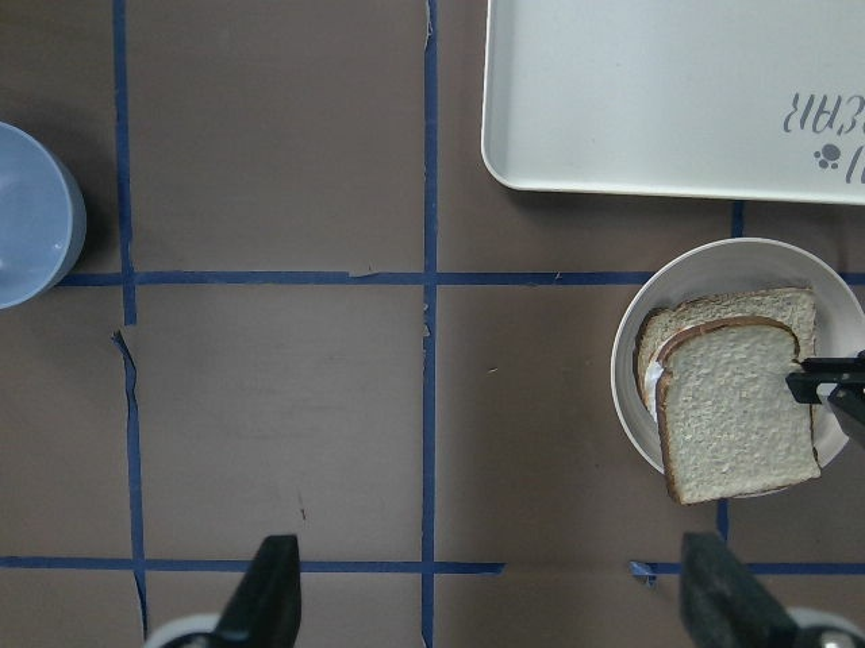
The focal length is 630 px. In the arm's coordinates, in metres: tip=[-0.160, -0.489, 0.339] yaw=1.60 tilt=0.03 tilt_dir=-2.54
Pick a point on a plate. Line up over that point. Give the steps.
Plate: pixel (629, 378)
Going straight down, the gripper lands at: (458, 362)
Gap right in the picture: about 0.136 m
Gap up in the picture: about -0.014 m
Picture right, in the arm's axes = (cos(yaw), sin(yaw)) = (cos(1.60), sin(1.60)) = (-0.029, 1.000)
Picture up, in the arm's axes = (-sin(yaw), cos(yaw)) = (-1.000, -0.029)
Move = gap right * picture right + gap up * picture up = 0.136 * (-0.029, 1.000) + (-0.014) * (-1.000, -0.029) = (0.010, 0.136) m
Target = tip + move = (-0.160, -0.489) + (0.010, 0.136) = (-0.150, -0.353) m
Distance to move = sqrt(0.010^2 + 0.136^2) = 0.136 m
Lined up already (within 0.02 m)? 0.136 >= 0.02, so no
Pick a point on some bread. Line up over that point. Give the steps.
Bread: pixel (737, 432)
Going straight down, the gripper lands at: (458, 362)
Gap right in the picture: about 0.204 m
Gap up in the picture: about -0.049 m
Picture right, in the arm's axes = (cos(yaw), sin(yaw)) = (cos(1.60), sin(1.60)) = (-0.029, 1.000)
Picture up, in the arm's axes = (-sin(yaw), cos(yaw)) = (-1.000, -0.029)
Move = gap right * picture right + gap up * picture up = 0.204 * (-0.029, 1.000) + (-0.049) * (-1.000, -0.029) = (0.043, 0.205) m
Target = tip + move = (-0.160, -0.489) + (0.043, 0.205) = (-0.117, -0.284) m
Distance to move = sqrt(0.043^2 + 0.205^2) = 0.209 m
Lined up already (within 0.02 m)? 0.209 >= 0.02, so no
